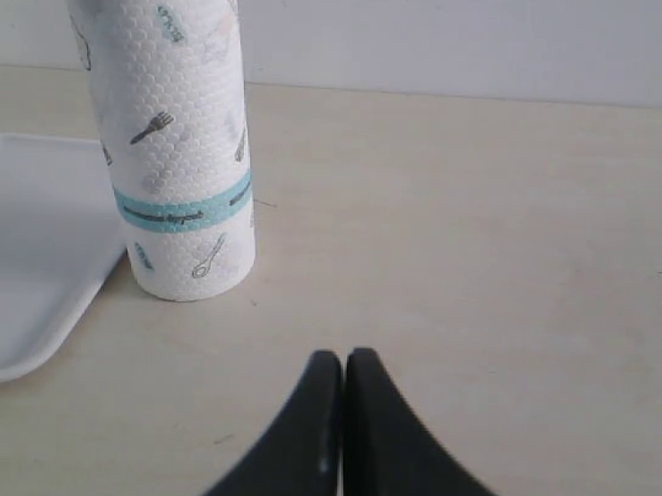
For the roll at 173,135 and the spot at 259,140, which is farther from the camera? the spot at 259,140
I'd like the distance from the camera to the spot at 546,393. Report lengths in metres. 0.328 metres
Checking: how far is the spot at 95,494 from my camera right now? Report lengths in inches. 11.2 inches
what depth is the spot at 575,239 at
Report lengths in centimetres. 44.1 centimetres
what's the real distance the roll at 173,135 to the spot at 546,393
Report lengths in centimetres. 24.2 centimetres
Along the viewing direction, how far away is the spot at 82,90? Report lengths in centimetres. 66.6 centimetres
